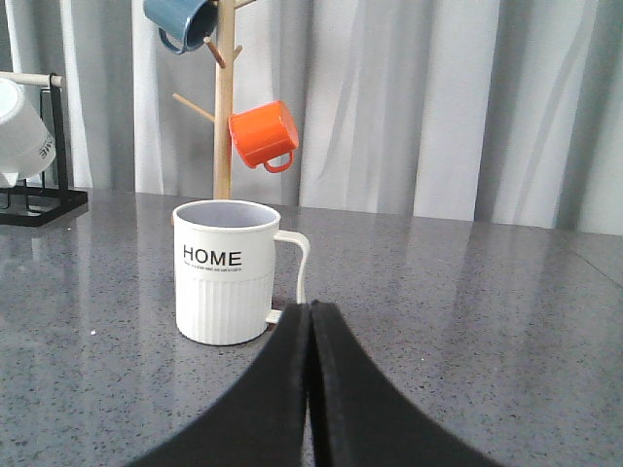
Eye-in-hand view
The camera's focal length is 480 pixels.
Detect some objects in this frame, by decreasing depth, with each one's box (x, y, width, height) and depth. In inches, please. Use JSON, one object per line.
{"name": "black metal rack", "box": [0, 74, 88, 153], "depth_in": 25.1}
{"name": "wooden mug tree", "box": [173, 0, 82, 199], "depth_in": 23.4}
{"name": "orange mug", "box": [229, 100, 70, 73], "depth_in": 23.3}
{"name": "white mug", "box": [173, 199, 137, 146], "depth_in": 13.5}

